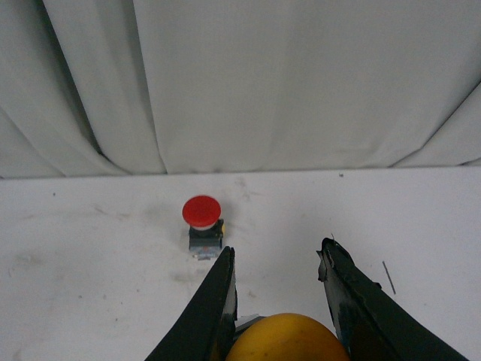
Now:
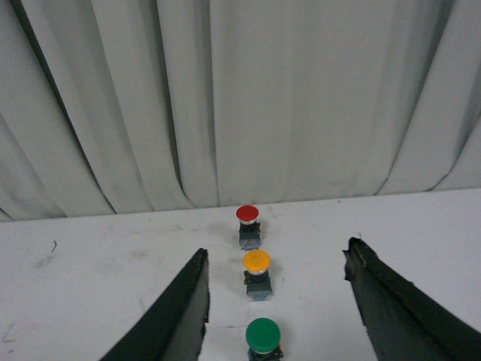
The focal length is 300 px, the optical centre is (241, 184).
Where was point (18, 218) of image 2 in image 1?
out of view
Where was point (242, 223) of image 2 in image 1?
[194, 228]
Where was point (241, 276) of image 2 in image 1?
hidden
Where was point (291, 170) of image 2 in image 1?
[280, 130]
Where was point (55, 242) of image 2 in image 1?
out of view
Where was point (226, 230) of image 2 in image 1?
[173, 219]
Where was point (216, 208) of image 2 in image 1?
[160, 177]
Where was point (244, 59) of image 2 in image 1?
out of view
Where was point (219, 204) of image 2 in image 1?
[164, 171]
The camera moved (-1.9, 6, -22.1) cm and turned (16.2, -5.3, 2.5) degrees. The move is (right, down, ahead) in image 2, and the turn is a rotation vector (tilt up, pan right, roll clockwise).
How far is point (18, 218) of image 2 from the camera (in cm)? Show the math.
Match in image 1: out of view, so can't triangulate
Depth: about 64.5 cm
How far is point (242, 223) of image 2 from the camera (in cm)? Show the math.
Match in image 1: (194, 228)
Lens distortion: small
Corrected for the turn = (194, 228) rotated by (-16.2, 5.3, -2.5) degrees = (223, 322)
Shift in y = 322 - 223 = 99 px
Pixels from centre = 322 - 184 = 138 px
Depth = (focal length * move down - pixels from centre * move ahead) / shift = (300 * 6 - 138 * (-22.1)) / 99 = (1800 - (-3049.8)) / 99 = 4849.8 / 99 = 49.0 cm
